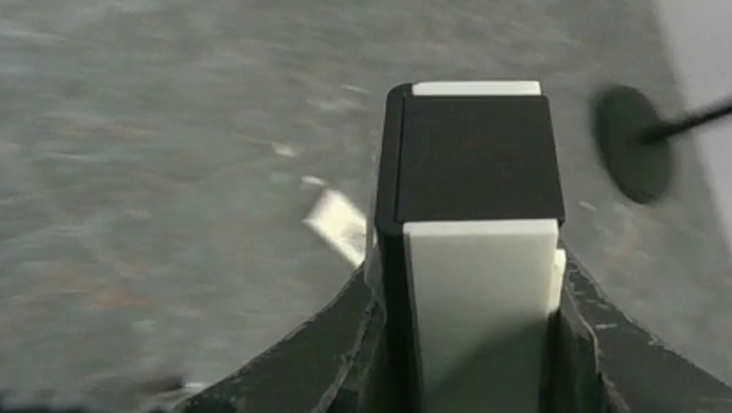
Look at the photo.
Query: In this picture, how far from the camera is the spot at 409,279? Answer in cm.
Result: Depth: 10.2 cm.
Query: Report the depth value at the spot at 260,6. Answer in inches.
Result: 18.8 in from the camera.
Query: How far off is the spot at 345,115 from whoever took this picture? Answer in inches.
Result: I'd estimate 19.4 in.
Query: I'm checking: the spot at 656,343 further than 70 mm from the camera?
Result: yes
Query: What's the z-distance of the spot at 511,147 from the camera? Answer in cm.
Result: The camera is 10.1 cm from the spot at 511,147.
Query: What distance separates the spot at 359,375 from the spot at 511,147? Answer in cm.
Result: They're about 3.6 cm apart.
